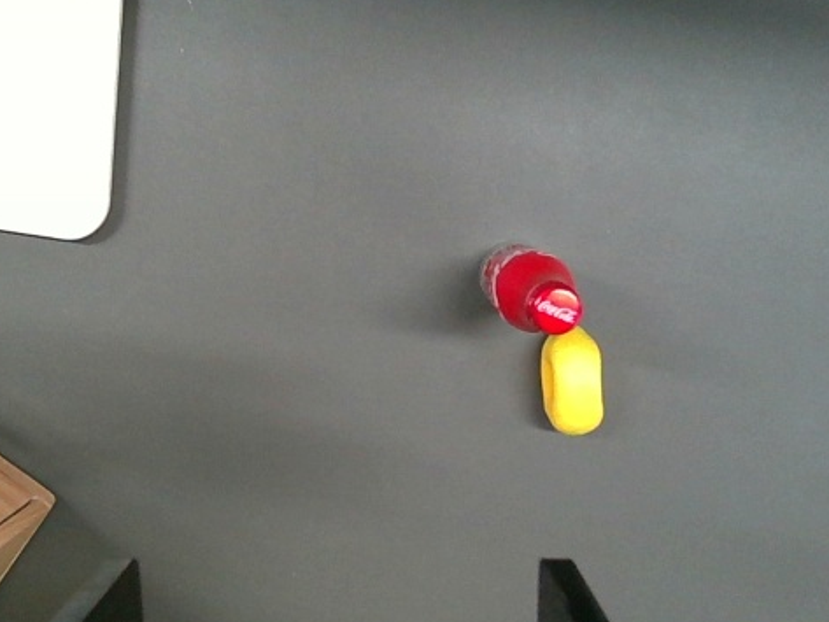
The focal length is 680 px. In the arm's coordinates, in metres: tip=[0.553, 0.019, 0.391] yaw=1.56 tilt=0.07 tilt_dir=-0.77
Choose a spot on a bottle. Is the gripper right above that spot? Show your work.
Bottle: pixel (528, 282)
Going straight down, the gripper lands at: (389, 318)
Error right in the image ~ 0.088 m
Error up in the image ~ 0.040 m
Image right, in the arm's axes = (cos(yaw), sin(yaw)) = (cos(1.56), sin(1.56)) = (0.011, 1.000)
Image up, in the arm's axes = (-sin(yaw), cos(yaw)) = (-1.000, 0.011)
Move = error right * image right + error up * image up = 0.088 * (0.011, 1.000) + 0.040 * (-1.000, 0.011) = (-0.039, 0.088) m
Target = tip + move = (0.553, 0.019) + (-0.039, 0.088) = (0.514, 0.107) m
Length of the move = sqrt((-0.039)**2 + 0.088**2) = 0.096 m
Lined up (within 0.02 m)? 0.096 >= 0.02, so no
